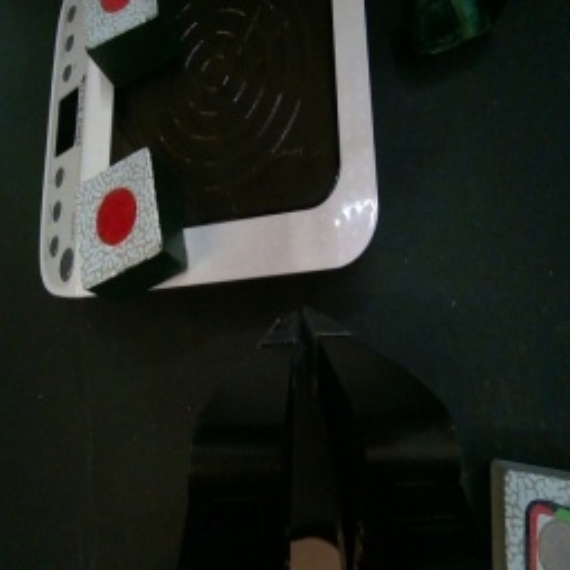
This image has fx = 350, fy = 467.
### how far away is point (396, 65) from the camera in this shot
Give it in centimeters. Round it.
About 19 centimeters from the camera.

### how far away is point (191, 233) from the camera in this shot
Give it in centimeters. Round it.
About 16 centimeters from the camera.

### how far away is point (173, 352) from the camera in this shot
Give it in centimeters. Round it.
About 19 centimeters from the camera.

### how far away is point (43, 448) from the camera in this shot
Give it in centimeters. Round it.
About 20 centimeters from the camera.

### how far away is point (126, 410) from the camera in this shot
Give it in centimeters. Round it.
About 19 centimeters from the camera.

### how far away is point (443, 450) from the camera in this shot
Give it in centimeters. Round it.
About 7 centimeters from the camera.

